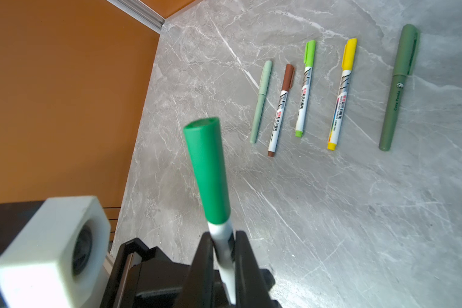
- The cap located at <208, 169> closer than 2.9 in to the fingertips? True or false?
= True
